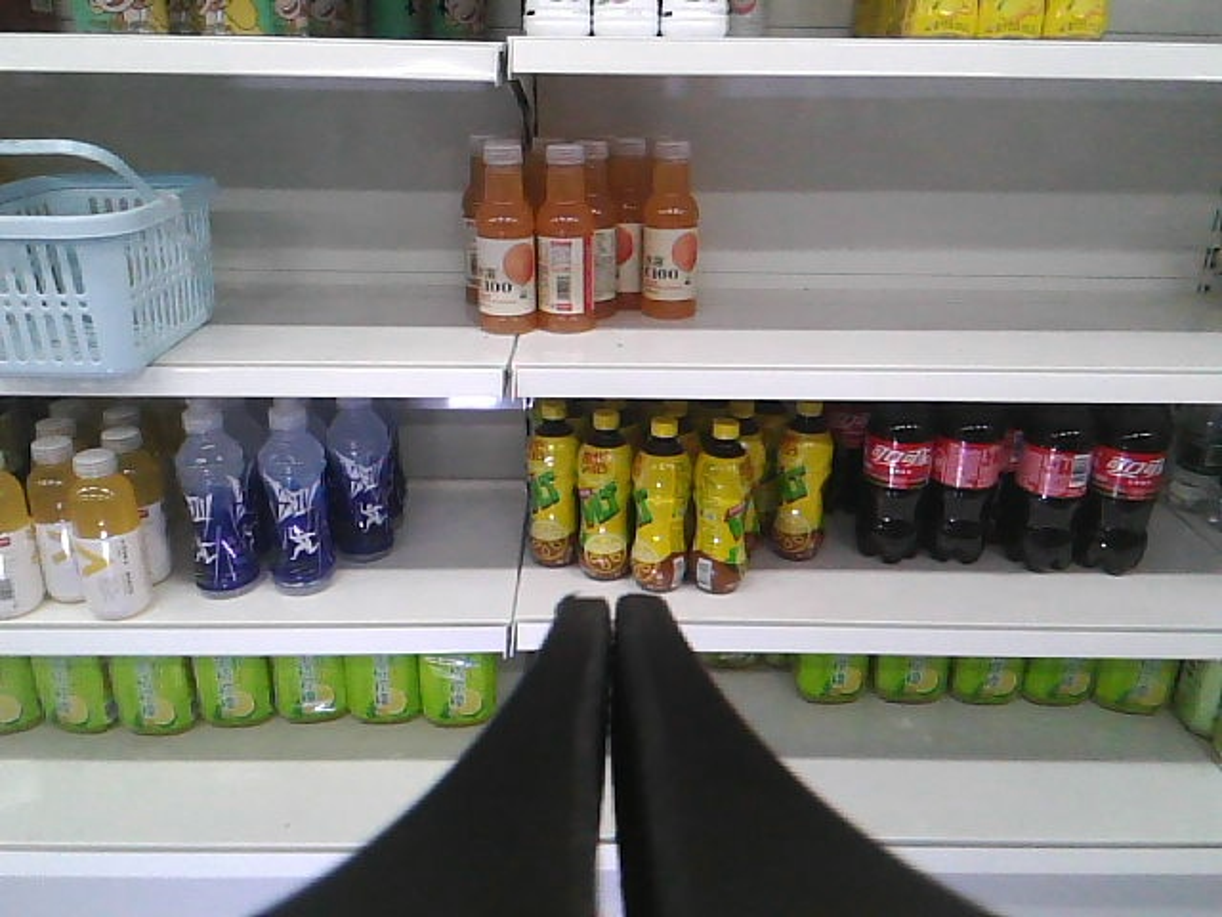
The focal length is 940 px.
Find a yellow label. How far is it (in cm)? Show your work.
Location: (722, 482)
Endpoints: (697, 509), (745, 509)
Size in pixels = 745 - 697 = 48 px
Actual size: about 5.3 cm
Depth = focal length * actual size / size in pixels = 940 * 5.3 / 48 = 103.8 cm
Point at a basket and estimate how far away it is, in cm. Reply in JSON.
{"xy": [104, 253], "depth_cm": 83.8}
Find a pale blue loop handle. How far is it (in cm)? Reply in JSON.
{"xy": [69, 151], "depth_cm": 80.8}
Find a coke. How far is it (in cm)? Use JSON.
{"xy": [1135, 430], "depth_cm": 109.7}
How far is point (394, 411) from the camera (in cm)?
131.3
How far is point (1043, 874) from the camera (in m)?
1.093
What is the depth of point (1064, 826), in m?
1.110
